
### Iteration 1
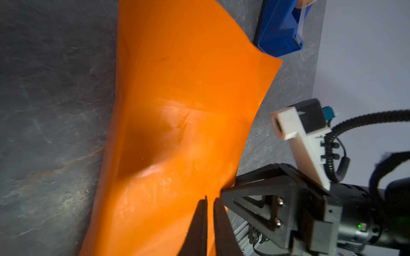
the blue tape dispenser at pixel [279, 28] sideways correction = right: 123 mm

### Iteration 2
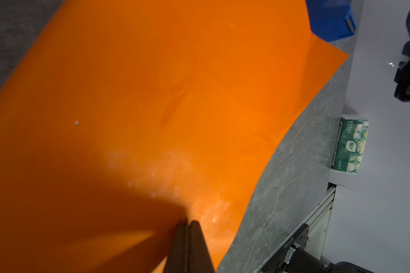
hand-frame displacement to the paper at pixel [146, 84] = left: 12 mm / up: 74 mm / back: 2 mm

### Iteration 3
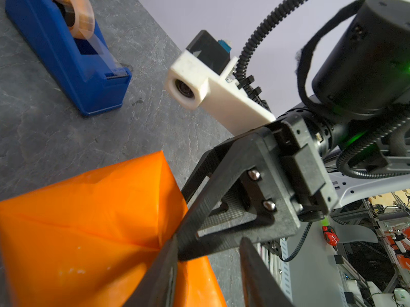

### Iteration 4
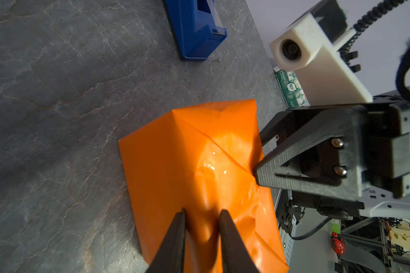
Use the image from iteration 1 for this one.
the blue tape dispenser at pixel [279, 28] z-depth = 240 mm
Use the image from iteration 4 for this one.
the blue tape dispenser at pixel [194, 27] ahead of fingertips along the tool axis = 210 mm
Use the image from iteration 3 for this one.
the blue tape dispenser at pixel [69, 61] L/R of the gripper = left
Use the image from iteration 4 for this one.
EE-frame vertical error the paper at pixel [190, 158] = up: 35 mm
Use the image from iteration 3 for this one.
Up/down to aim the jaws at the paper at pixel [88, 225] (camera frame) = up
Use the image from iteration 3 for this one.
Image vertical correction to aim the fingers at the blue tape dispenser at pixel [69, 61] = up
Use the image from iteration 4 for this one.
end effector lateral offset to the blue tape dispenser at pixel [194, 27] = left: 2 mm
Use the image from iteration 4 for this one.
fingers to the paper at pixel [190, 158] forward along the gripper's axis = 12 mm
